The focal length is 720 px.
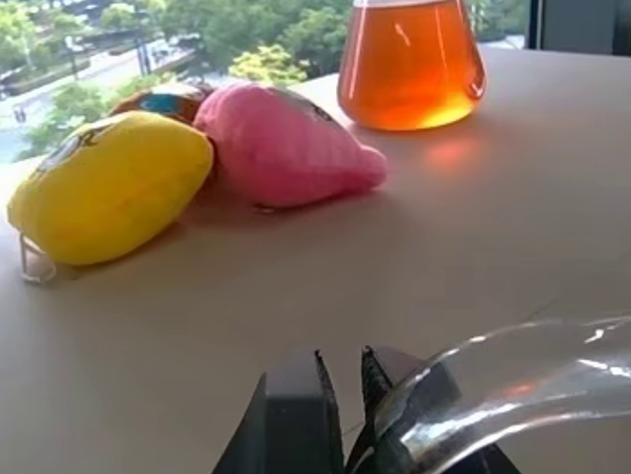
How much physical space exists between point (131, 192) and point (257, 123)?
0.239ft

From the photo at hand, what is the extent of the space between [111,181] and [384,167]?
142 millimetres

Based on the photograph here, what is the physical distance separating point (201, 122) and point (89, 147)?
0.242 ft

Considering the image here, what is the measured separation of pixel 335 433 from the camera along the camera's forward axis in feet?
0.242

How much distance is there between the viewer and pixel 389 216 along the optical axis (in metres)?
0.351

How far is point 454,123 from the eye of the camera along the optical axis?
1.617 ft

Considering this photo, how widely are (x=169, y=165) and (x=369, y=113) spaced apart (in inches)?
7.84

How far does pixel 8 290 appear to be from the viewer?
312mm

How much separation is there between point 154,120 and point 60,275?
0.083m

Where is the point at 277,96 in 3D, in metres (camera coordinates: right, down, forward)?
(-0.019, -0.069, 0.368)

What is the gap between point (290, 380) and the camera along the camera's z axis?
0.083m

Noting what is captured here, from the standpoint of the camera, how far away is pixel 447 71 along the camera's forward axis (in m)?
0.481

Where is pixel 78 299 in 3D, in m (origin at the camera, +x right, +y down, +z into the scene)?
(-0.098, 0.026, 0.297)

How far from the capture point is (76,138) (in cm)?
32.3

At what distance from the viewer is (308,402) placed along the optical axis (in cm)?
7.8

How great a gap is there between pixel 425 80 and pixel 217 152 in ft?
0.570

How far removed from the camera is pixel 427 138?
0.466m

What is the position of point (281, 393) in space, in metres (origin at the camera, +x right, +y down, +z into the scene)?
(-0.004, 0.017, 0.080)
